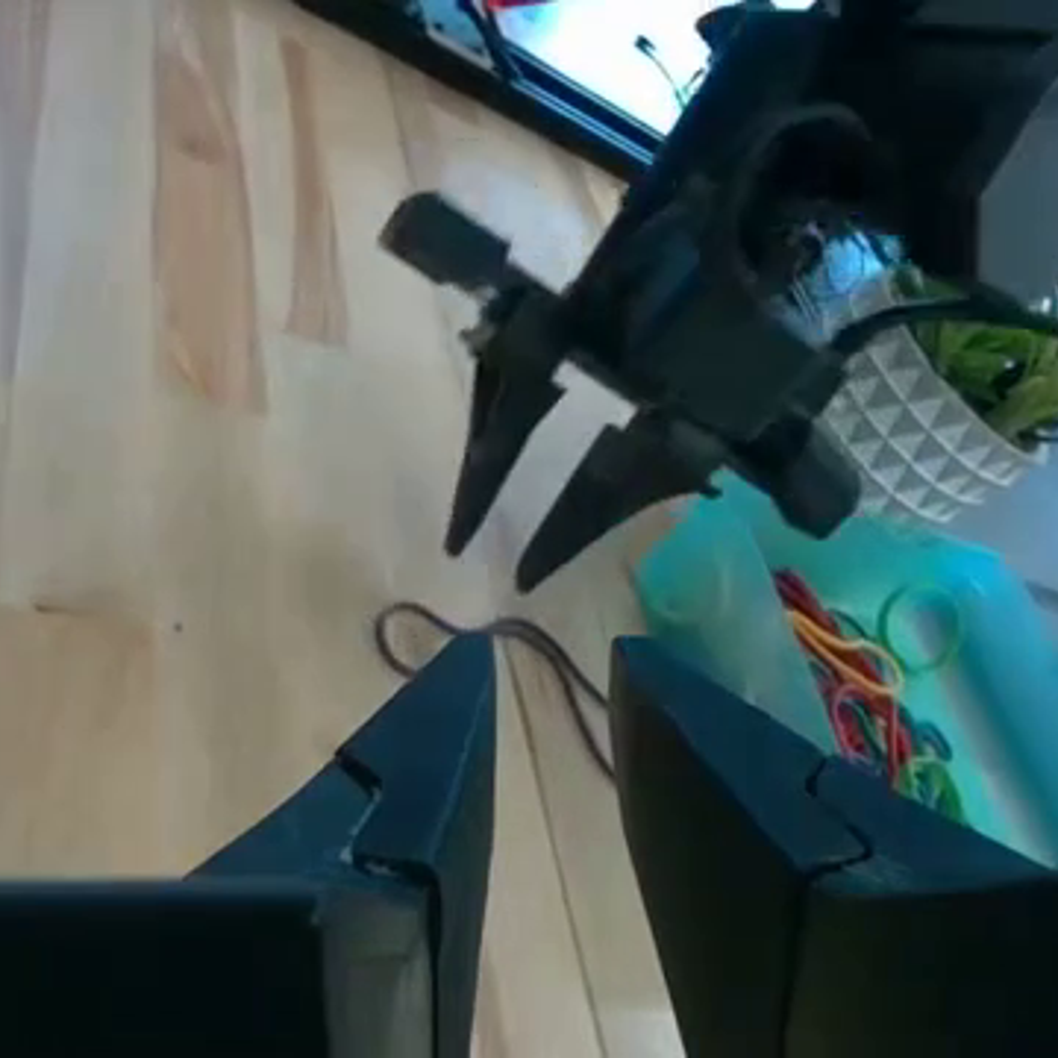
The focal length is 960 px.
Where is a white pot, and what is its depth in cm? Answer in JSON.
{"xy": [930, 451], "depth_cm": 45.8}
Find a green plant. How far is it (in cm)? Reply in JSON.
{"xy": [1033, 380], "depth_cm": 45.6}
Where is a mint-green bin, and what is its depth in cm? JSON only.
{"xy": [1053, 794], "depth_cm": 50.1}
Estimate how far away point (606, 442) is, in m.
0.35
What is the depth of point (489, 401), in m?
0.33
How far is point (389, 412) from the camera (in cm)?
39.3
